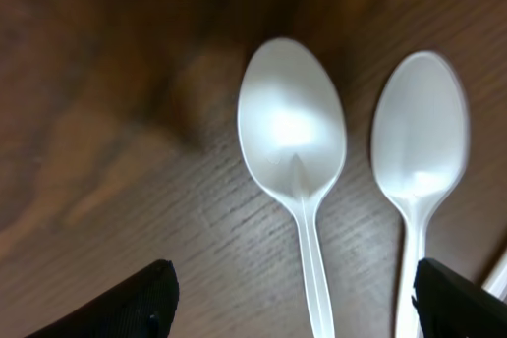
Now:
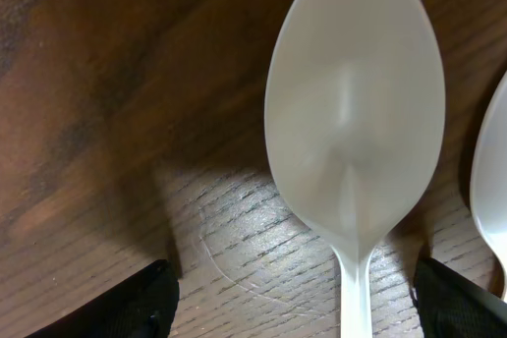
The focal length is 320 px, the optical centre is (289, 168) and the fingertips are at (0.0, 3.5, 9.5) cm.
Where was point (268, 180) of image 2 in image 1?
[244, 168]
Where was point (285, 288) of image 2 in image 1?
[262, 244]
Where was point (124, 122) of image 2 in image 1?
[147, 135]
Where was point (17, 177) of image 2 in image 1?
[71, 180]
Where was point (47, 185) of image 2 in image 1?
[93, 183]
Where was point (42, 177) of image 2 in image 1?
[89, 178]
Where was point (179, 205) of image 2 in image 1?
[184, 190]
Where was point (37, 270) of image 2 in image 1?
[83, 247]
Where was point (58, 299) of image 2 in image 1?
[98, 268]
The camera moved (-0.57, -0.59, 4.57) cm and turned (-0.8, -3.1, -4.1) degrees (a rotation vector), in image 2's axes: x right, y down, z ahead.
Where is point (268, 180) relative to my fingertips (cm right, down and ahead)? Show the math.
Match in image 1: (244, 168)
Lens distortion: small
Corrected for the turn = (244, 168) rotated by (0.8, 3.1, 4.1) degrees = (262, 161)
Parallax in y = 161 − 180 = -19 px
Pixels from centre = 161 − 168 = -7 px
Depth = (focal length × move down − pixels from centre × move ahead) ÷ parallax = (320 × (-0.59) − (-7) × 4.57) ÷ (-19) = (-188.8 − (-31.99)) ÷ (-19) = -156.81 ÷ (-19) = 8.3 cm
Right of the camera = (x − centre x) × depth ÷ focal length = (268 − 289) × 8.3 ÷ 320 = -0.5 cm
Down from the camera = (y − centre y) × depth ÷ focal length = (180 − 168) × 8.3 ÷ 320 = 0.3 cm
From the fingertips = (right, down, depth) − fingertips = (-0.5, 0.3, 8.3) − (0.0, 3.5, 9.5) = (-0.5, -3.2, -1.2) cm
Between the fingers? no
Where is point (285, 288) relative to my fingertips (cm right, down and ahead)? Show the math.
Match in image 1: (262, 244)
Lens distortion: small
Corrected for the turn = (262, 244) rotated by (0.8, 3.1, 4.1) degrees = (274, 238)
Parallax in y = 238 − 288 = -50 px
Pixels from centre = 238 − 168 = 70 px
Depth = (focal length × move down − pixels from centre × move ahead) ÷ parallax = (320 × (-0.59) − 70 × 4.57) ÷ (-50) = (-188.8 − 319.9) ÷ (-50) = -508.7 ÷ (-50) = 10.2 cm
Right of the camera = (x − centre x) × depth ÷ focal length = (285 − 289) × 10.2 ÷ 320 = -0.1 cm
Down from the camera = (y − centre y) × depth ÷ focal length = (288 − 168) × 10.2 ÷ 320 = 3.8 cm
From the fingertips = (right, down, depth) − fingertips = (-0.1, 3.8, 10.2) − (0.0, 3.5, 9.5) = (-0.1, 0.3, 0.7) cm
Between the fingers? maybe
